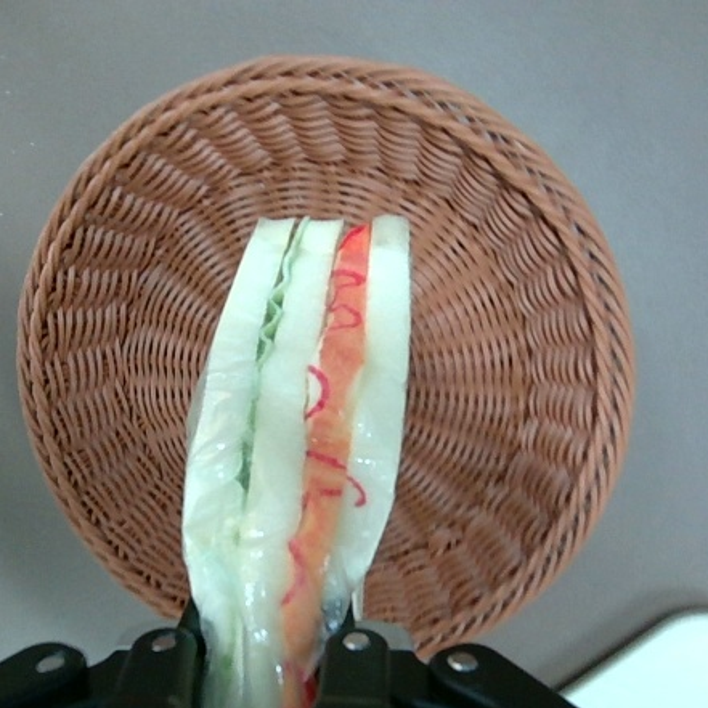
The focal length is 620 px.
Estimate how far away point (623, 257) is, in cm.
30.9
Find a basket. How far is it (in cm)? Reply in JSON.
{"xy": [514, 320], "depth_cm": 31.2}
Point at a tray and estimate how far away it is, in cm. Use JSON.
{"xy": [707, 692], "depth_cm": 34.9}
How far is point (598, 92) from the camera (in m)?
0.295
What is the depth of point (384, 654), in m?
0.114
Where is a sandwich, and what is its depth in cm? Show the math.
Location: (297, 466)
Opposite edges: (185, 483), (394, 500)
Size in pixels = sqrt((394 - 185)^2 + (500 - 483)^2) = 210 px
Actual size ≈ 4.9 cm
Depth = focal length * actual size / size in pixels = 620 * 4.9 / 210 = 14.5 cm
